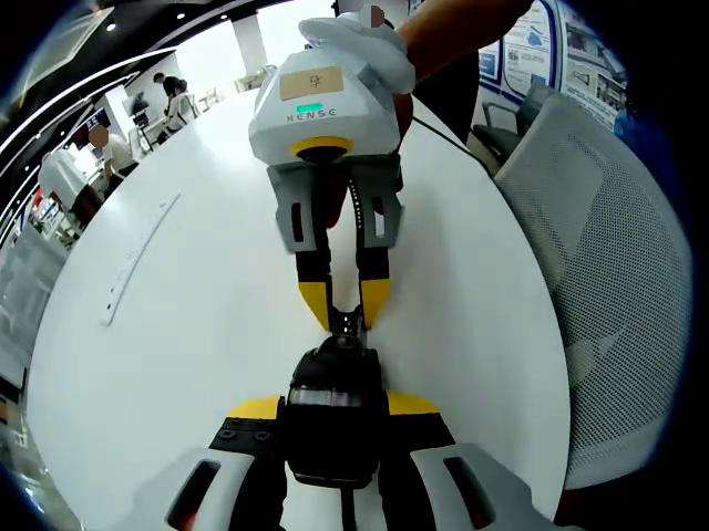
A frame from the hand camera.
Between the spot at x=237, y=308 and the spot at x=503, y=134, the more distant from the lens is the spot at x=503, y=134.
Measured point to point, the spot at x=237, y=308 and the spot at x=274, y=172 are 5.2 inches apart.
The front-to-back separation from the spot at x=383, y=222 back to the spot at x=263, y=301 is 2.5 inches.
Looking at the spot at x=274, y=172 and the spot at x=178, y=371, the one further back is the spot at x=178, y=371.
The picture puts the spot at x=380, y=185 at a depth of 5.4 inches.
Going straight from the spot at x=263, y=301 to the spot at x=383, y=222 covers 5.2 inches.
